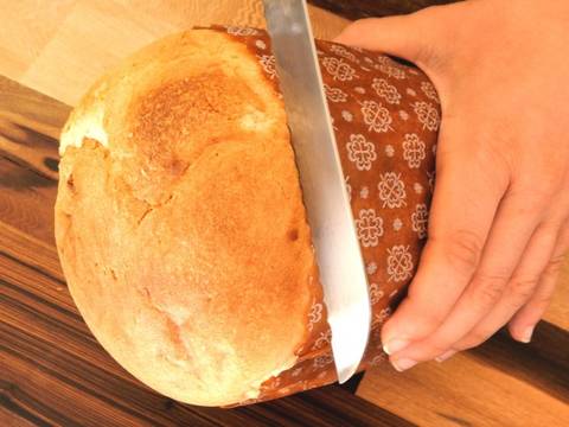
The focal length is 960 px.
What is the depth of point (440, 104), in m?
0.416
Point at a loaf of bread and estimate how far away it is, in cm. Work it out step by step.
Location: (234, 212)
Endpoints: (91, 330), (411, 67)
Span in the image = sqrt((411 - 91)^2 + (330 - 67)^2) = 414 px
Actual span ≈ 16.0 cm
Depth = focal length * actual span / span in the image = 960 * 16.0 / 414 = 37.1 cm
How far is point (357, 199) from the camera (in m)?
0.366
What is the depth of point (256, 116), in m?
0.363
